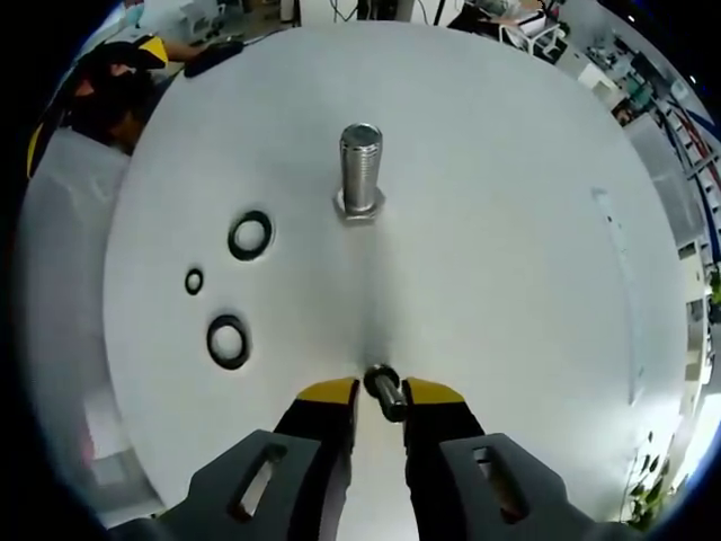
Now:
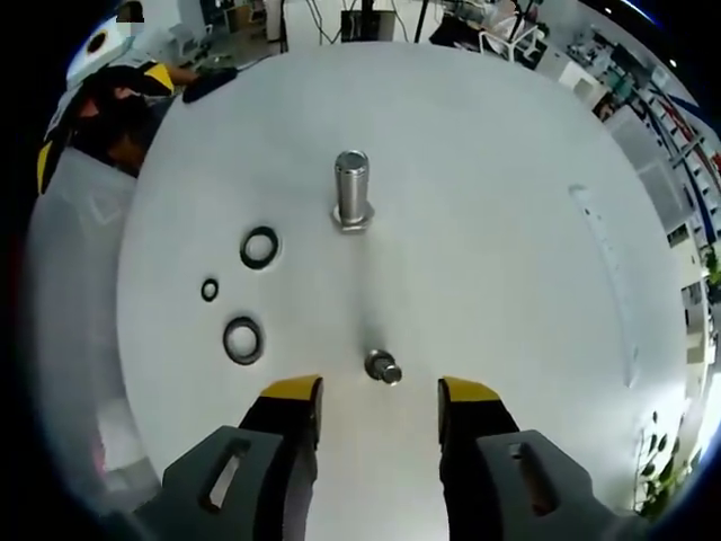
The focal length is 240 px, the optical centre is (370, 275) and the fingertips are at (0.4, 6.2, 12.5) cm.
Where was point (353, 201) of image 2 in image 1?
[360, 185]
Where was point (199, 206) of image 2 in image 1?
[190, 187]
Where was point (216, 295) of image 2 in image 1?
[200, 288]
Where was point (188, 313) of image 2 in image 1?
[171, 307]
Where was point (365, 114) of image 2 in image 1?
[377, 92]
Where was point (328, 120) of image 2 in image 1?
[336, 96]
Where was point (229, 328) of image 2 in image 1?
[213, 327]
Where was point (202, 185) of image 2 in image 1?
[195, 164]
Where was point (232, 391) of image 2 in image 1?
[217, 398]
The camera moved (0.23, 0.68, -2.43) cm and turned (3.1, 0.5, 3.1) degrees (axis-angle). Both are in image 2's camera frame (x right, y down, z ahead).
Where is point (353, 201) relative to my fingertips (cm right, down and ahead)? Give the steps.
Same point in image 1: (360, 185)
Lens distortion: small
Without the rotation = (360, 185) rotated by (-3.1, -0.5, -3.1) degrees = (354, 200)
Shift in x = 354 − 353 = 1 px, too small to triangulate
Depth ≈ 14.6 cm
Right of the camera ≈ -1.1 cm
Down from the camera ≈ -4.7 cm
Offset = (right, down, depth) − fingertips = (-1.1, -4.7, 14.6) − (0.4, 6.2, 12.5) = (-1.5, -10.9, 2.1) cm
Would closing now pinch that exact spot? no
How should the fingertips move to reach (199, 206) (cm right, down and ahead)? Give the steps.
Same point in image 1: (190, 187)
Lens distortion: too large to triangulate
Depth ≈ 18.0 cm
Right of the camera ≈ -16.3 cm
Down from the camera ≈ -6.6 cm
Offset = (right, down, depth) − fingertips = (-16.3, -6.6, 18.0) − (0.4, 6.2, 12.5) = (-16.7, -12.8, 5.5) cm
Would closing now pinch that exact spot? no
